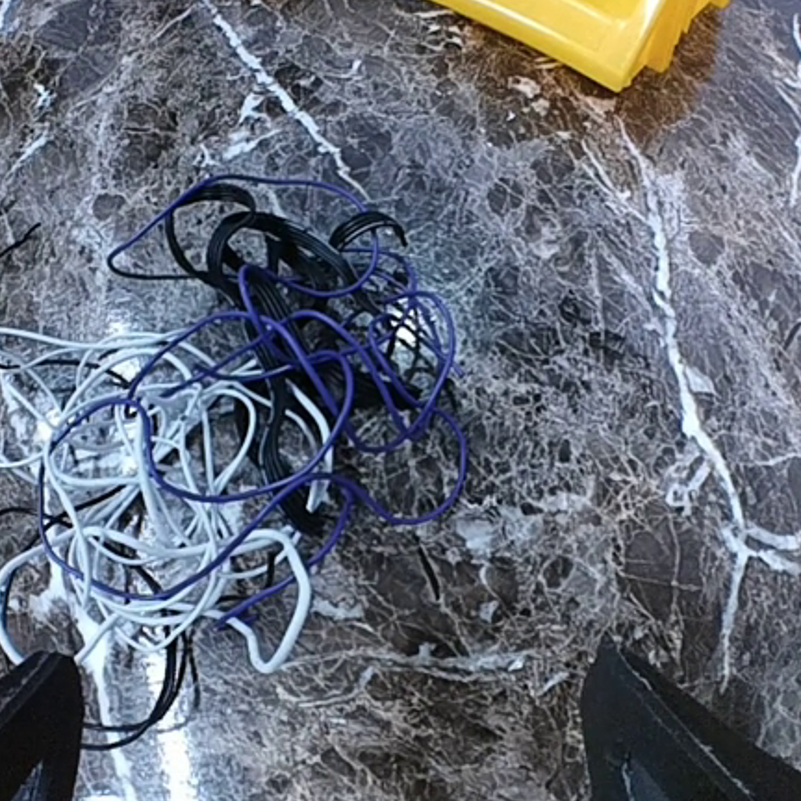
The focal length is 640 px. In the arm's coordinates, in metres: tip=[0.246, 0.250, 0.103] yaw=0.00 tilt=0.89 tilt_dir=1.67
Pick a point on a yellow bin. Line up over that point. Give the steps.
Yellow bin: at (612, 26)
Going straight down, the gripper lands at: (372, 673)
Gap right in the picture ≈ 0.111 m
Gap up in the picture ≈ 0.226 m
Picture right, in the arm's axes = (cos(yaw), sin(yaw)) = (cos(0.00), sin(0.00)) = (1.000, 0.000)
Picture up, in the arm's axes = (-sin(yaw), cos(yaw)) = (0.000, 1.000)
Move = gap right × picture right + gap up × picture up = 0.111 × (1.000, 0.000) + 0.226 × (0.000, 1.000) = (0.111, 0.226) m
Target = tip + move = (0.246, 0.250) + (0.111, 0.226) = (0.357, 0.476) m
Distance to move = √(0.111² + 0.226²) = 0.252 m
Lined up before moving (within 0.02 m)? 0.252 ≥ 0.02, so no
